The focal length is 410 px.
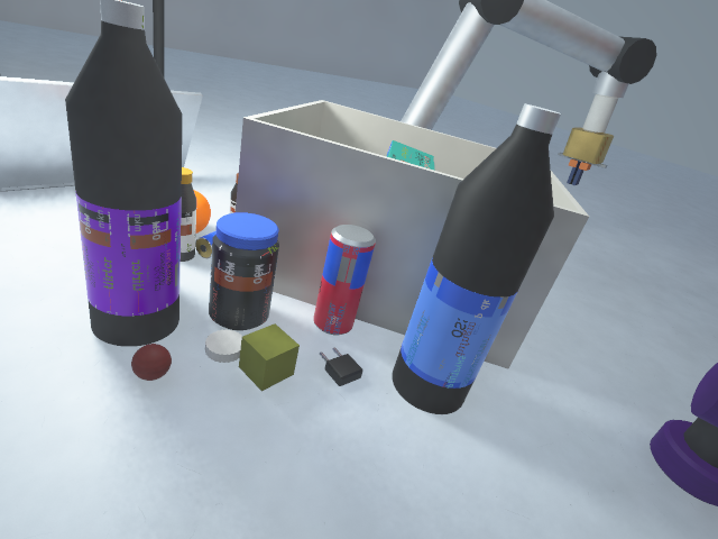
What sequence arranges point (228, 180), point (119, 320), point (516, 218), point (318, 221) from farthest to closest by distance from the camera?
point (228, 180) > point (318, 221) > point (119, 320) > point (516, 218)

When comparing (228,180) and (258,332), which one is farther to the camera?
(228,180)

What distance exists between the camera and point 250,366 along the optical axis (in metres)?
0.42

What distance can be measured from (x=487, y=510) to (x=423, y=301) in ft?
0.63

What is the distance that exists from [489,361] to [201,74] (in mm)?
2158

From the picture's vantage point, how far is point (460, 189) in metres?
0.36

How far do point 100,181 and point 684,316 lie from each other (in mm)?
1004

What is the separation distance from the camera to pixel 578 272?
897mm

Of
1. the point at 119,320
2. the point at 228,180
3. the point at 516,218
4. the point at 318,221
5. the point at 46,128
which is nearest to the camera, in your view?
the point at 516,218

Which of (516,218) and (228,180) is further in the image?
(228,180)

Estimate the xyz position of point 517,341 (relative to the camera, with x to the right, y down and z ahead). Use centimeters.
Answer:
(20.1, 9.2, 52.1)

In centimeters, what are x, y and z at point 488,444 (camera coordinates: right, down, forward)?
(13.4, 18.0, 42.4)

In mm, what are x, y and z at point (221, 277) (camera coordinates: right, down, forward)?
(-151, 9, 451)

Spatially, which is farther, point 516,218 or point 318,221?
point 318,221

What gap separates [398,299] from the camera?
534 millimetres

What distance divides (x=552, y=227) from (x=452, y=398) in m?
0.21

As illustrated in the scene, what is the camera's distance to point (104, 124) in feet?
1.05

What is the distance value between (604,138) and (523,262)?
729 millimetres

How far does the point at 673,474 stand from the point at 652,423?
8.9cm

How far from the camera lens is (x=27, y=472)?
0.30 metres

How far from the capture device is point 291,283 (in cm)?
56.2

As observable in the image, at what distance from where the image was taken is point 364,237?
0.47 meters

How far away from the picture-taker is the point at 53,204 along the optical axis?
64.6 cm
